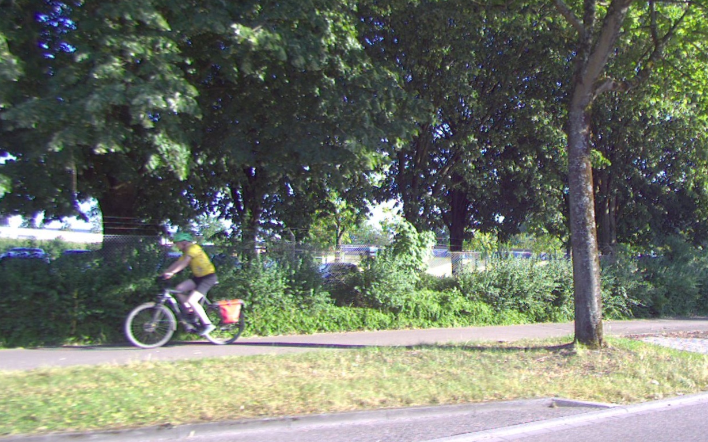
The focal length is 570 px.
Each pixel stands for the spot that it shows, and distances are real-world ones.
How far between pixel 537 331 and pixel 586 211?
133 inches

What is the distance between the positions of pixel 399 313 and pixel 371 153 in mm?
4899

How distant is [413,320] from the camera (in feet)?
43.6

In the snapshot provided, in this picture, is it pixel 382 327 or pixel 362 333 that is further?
pixel 382 327

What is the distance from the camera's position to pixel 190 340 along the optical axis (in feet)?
33.2

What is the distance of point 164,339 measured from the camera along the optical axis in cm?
994

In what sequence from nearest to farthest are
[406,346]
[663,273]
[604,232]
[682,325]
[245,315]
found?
[406,346] < [245,315] < [682,325] < [663,273] < [604,232]

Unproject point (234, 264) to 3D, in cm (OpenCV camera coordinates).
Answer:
(-207, 75, 1026)

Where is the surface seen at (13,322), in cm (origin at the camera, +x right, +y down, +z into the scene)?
(-564, 165, 1022)

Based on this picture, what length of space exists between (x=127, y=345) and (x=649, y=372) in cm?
811

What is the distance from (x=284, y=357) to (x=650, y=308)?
44.6ft

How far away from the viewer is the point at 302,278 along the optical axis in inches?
498

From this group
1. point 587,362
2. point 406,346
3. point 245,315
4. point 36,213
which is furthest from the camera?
point 36,213

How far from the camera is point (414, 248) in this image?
1488 cm

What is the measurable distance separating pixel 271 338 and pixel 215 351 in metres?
1.21

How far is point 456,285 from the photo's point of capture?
14983mm

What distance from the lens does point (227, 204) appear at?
72.9 feet

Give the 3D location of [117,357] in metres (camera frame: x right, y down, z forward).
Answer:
(-3.35, 1.88, 8.49)

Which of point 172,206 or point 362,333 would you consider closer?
point 362,333

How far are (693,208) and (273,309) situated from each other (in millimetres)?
20058

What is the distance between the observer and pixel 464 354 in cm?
901

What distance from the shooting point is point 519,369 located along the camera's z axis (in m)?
7.86
